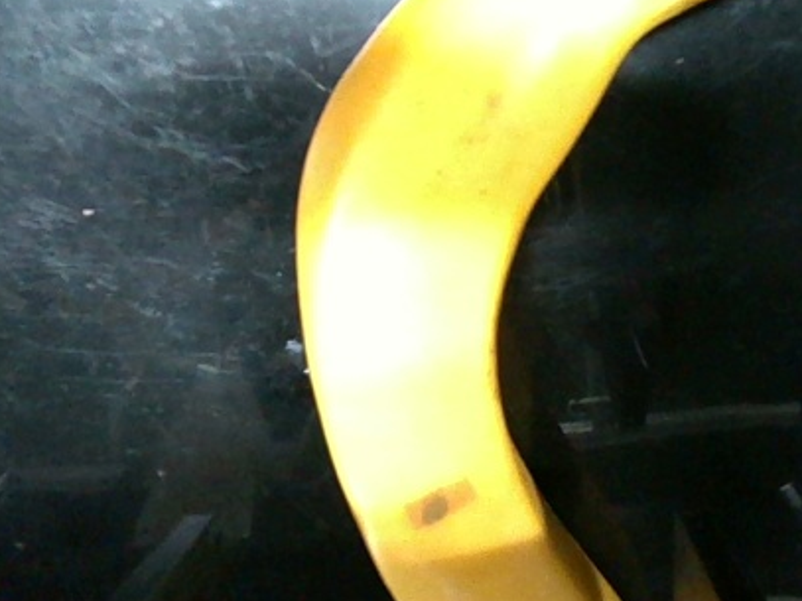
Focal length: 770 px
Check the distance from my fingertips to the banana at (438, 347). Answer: 0.060 m, roughly.
